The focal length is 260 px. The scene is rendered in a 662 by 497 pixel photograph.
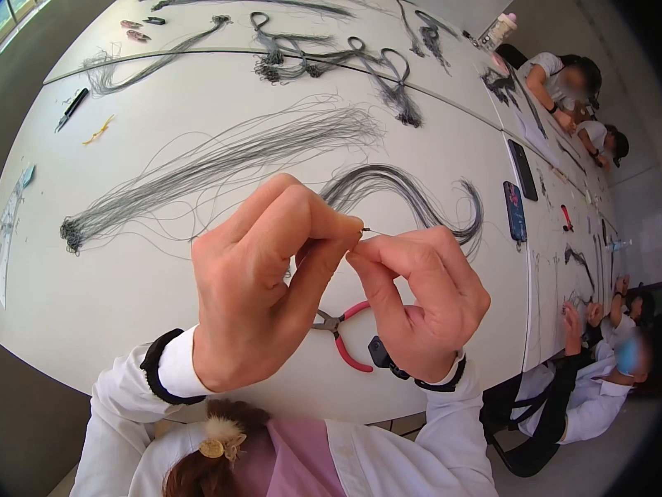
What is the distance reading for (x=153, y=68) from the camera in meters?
0.291

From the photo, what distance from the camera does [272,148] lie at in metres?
0.324

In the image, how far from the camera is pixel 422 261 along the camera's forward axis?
11.0 cm

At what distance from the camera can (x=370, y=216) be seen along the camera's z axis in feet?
2.591

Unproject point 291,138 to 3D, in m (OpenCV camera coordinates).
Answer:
(-0.054, -0.154, 0.333)

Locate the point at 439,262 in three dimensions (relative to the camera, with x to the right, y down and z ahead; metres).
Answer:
(0.051, 0.007, 0.113)

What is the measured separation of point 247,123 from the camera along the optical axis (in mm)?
321

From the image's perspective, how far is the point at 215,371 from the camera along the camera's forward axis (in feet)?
0.361

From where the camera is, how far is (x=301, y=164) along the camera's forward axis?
13.10 inches

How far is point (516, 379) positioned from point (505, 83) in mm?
1083

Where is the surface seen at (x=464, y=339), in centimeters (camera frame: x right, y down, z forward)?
(6.7, 4.5, 10.9)

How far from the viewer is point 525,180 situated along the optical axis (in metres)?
0.500

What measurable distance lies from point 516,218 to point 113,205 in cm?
74.2

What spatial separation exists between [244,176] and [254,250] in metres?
0.254

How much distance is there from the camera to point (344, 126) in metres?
0.364
